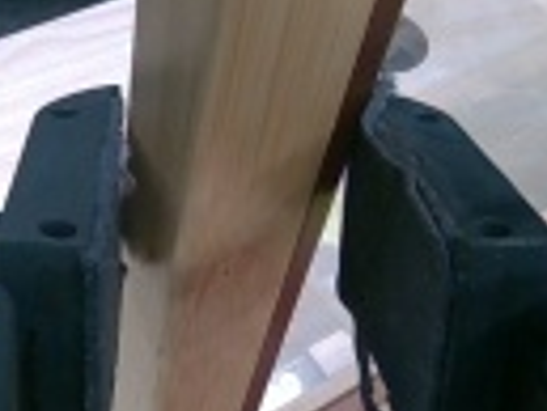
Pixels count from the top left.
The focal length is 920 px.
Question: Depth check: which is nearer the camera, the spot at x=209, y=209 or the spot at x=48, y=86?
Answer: the spot at x=209, y=209

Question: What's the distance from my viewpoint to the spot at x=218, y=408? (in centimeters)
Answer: 15.6 centimeters

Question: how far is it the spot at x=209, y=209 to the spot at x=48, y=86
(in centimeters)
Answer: 31.6 centimeters

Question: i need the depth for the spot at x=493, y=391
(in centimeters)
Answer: 8.1 centimeters

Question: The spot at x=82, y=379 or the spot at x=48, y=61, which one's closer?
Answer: the spot at x=82, y=379

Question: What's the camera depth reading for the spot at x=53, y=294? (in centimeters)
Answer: 7.6 centimeters

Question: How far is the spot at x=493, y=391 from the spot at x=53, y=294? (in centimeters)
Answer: 3.8 centimeters

